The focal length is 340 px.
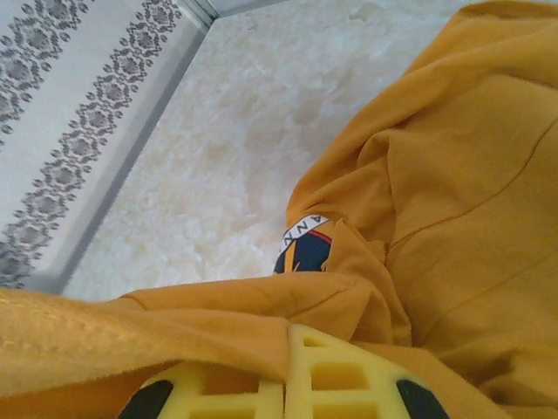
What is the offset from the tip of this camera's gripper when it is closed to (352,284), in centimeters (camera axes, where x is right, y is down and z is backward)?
(3.9, 0.3, -9.4)

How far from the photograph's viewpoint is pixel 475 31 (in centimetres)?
26.6

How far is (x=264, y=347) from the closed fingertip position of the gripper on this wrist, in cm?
1.8

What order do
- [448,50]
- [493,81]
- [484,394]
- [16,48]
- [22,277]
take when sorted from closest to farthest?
[484,394], [493,81], [448,50], [16,48], [22,277]

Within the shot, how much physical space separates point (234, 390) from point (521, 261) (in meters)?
0.188

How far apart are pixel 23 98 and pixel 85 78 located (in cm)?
10.1

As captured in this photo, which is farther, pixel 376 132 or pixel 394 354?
pixel 376 132

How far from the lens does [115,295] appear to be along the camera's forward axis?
1.585 ft

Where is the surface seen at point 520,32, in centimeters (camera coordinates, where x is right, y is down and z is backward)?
(17.5, -13.1, -24.6)

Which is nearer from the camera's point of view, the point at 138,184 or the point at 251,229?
the point at 251,229

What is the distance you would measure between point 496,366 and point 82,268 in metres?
0.604

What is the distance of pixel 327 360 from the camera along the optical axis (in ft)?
0.233

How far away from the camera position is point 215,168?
1.512 feet

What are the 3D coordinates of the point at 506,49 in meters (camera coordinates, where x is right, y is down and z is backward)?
(0.165, -0.118, -0.245)

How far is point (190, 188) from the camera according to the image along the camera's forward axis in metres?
0.480

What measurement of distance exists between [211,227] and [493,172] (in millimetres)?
299

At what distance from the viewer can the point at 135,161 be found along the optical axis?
669mm

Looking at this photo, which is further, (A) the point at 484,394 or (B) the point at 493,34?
(B) the point at 493,34

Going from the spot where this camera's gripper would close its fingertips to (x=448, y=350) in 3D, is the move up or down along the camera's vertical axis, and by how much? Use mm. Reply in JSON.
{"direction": "down", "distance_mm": 41}

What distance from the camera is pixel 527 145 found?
21.5 centimetres

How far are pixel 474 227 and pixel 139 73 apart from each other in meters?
0.660

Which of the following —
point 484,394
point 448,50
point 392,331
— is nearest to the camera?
point 484,394

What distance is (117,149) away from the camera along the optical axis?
66.8cm

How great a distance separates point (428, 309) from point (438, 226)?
57 millimetres

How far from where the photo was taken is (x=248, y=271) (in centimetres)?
35.4

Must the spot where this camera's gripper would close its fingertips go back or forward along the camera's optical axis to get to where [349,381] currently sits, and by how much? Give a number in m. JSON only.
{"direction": "back", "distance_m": 0.022}

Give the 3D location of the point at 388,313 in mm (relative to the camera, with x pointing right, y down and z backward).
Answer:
(63, 58, -197)
